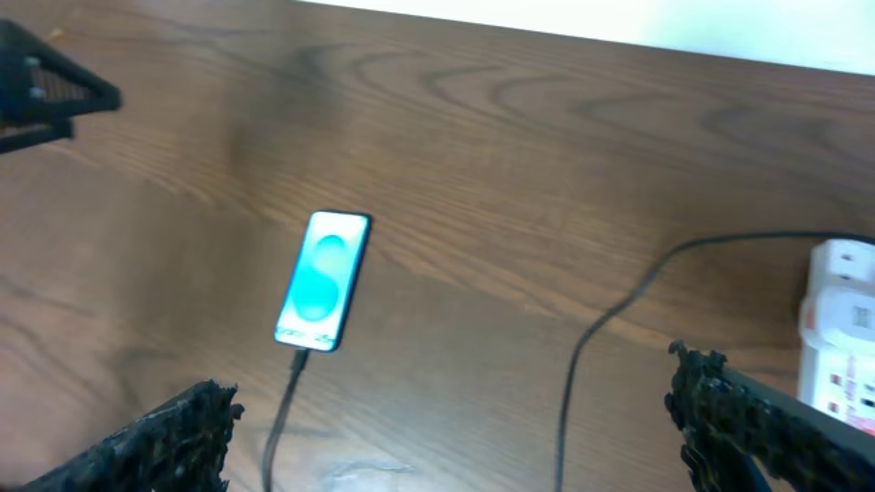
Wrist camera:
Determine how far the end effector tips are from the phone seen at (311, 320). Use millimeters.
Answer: roughly 407 mm
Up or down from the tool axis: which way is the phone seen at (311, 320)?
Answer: down
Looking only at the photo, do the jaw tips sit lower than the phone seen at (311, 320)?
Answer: yes
